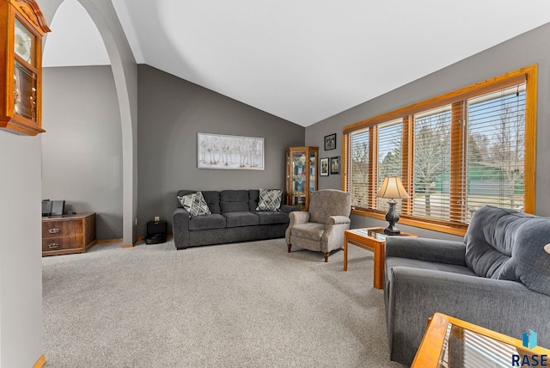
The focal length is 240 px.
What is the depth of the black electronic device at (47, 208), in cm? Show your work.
Edge pixels: (46, 199), (46, 216)
True size ≈ 25.8 cm
Apparent size = 216 - 199 = 17 px
Depth = focal length × true size / apparent size = 240 × 25.8 / 17 = 364.2 cm
